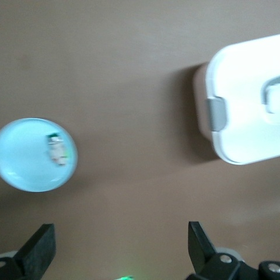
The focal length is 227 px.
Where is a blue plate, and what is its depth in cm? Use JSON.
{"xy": [21, 169], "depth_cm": 54.9}
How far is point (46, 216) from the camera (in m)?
0.59
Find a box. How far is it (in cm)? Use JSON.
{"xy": [264, 117], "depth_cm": 45.4}
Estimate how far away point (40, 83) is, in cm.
51.4
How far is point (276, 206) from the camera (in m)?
0.69
